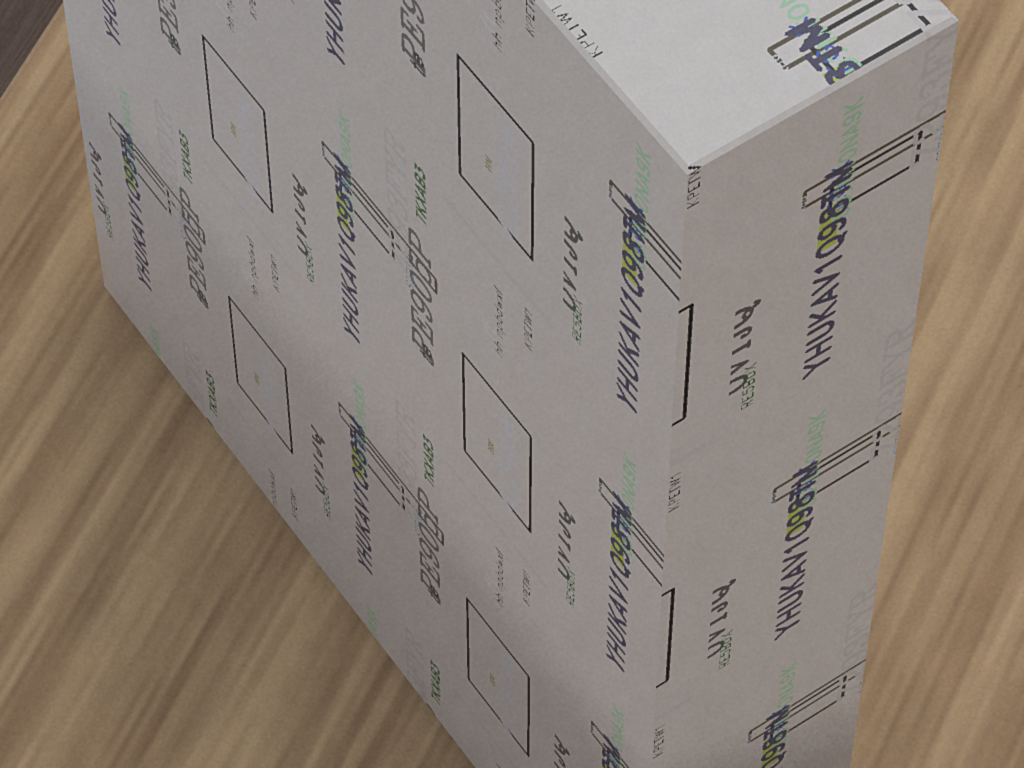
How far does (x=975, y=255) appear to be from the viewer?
936 millimetres

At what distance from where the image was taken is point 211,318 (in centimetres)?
86.7

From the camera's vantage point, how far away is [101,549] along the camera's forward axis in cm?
89.4

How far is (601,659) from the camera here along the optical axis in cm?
75.5

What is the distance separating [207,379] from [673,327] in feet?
0.879

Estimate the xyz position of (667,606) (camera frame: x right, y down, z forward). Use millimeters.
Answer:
(27, 38, 714)

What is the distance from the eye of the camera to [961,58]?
3.171 ft

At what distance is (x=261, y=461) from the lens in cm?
89.0

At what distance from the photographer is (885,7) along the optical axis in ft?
2.045

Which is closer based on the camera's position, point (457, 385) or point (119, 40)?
point (457, 385)

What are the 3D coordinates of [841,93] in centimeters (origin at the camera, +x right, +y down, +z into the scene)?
(4.9, -4.3, 61.7)

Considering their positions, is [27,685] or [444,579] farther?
[27,685]

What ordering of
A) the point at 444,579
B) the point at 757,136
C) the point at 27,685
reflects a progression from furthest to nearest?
1. the point at 27,685
2. the point at 444,579
3. the point at 757,136

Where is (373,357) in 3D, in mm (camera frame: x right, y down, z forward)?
(-26, -5, 783)

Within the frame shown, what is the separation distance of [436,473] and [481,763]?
96 mm

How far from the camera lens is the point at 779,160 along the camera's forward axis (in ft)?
2.038

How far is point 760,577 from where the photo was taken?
0.729 metres

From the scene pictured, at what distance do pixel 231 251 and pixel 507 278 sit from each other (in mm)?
144

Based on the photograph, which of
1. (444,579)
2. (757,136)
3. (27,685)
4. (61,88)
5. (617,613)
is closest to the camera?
(757,136)

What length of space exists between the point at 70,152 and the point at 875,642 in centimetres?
22.0

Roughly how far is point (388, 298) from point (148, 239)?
134 mm

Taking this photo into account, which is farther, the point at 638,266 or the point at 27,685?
the point at 27,685

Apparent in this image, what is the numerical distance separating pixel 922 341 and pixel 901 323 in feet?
0.778
